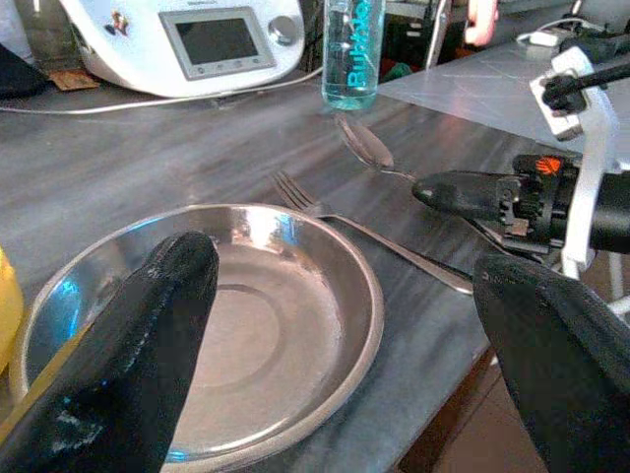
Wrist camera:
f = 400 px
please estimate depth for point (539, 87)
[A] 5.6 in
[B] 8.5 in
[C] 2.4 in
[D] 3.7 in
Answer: B
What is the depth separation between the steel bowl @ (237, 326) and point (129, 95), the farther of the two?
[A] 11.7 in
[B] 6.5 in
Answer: A
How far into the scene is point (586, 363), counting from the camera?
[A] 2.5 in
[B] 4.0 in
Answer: A
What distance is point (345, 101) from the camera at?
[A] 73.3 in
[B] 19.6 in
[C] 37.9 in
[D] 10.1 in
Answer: B
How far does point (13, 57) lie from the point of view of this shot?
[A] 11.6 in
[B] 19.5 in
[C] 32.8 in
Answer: B
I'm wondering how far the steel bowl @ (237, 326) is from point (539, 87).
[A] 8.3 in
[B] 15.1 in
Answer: A
